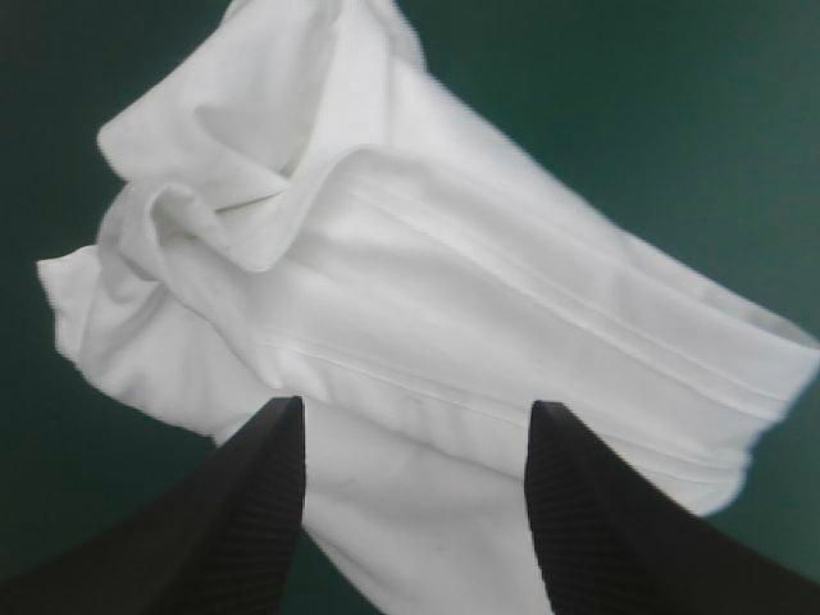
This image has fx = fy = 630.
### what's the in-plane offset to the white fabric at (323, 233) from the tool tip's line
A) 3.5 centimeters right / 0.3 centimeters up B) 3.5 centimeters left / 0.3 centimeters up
B

